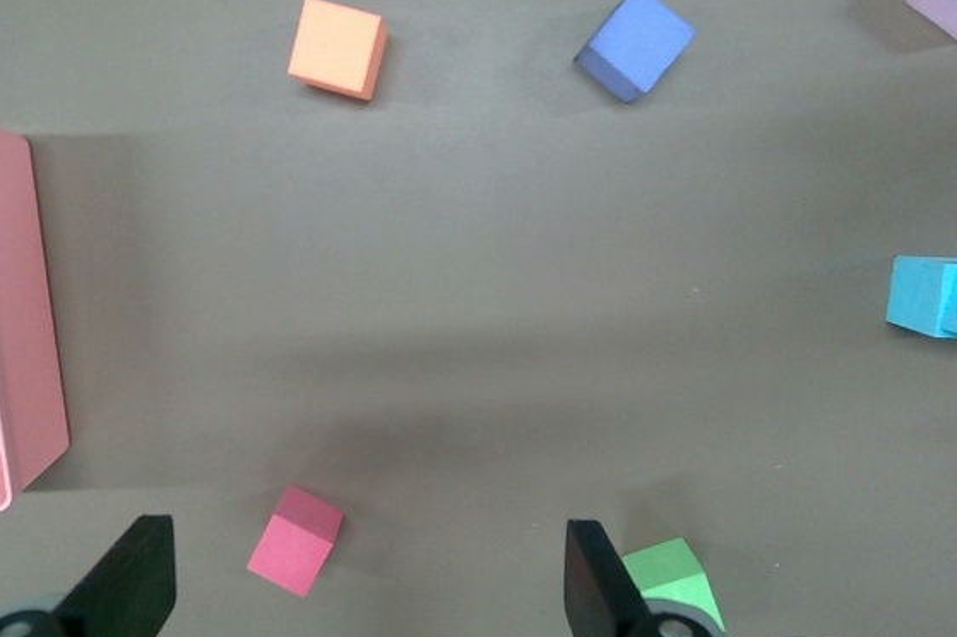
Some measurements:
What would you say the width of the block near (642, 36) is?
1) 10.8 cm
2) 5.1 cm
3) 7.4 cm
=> 3
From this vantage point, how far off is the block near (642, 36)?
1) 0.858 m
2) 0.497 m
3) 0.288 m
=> 2
